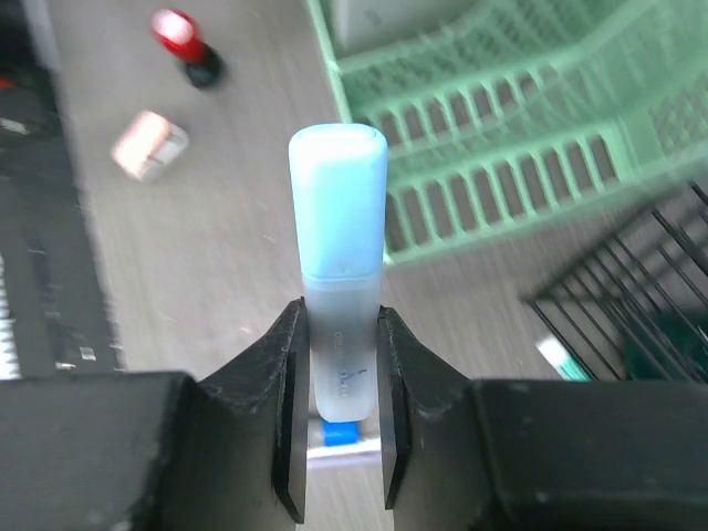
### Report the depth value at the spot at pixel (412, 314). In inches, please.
Approximately 16.3 in

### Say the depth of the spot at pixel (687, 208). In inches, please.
Approximately 15.9 in

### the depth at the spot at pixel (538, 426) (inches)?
Approximately 1.3 in

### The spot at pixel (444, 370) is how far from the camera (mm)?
Approximately 89 mm

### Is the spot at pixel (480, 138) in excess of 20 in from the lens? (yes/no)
No

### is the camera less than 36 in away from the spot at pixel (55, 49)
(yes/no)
Yes

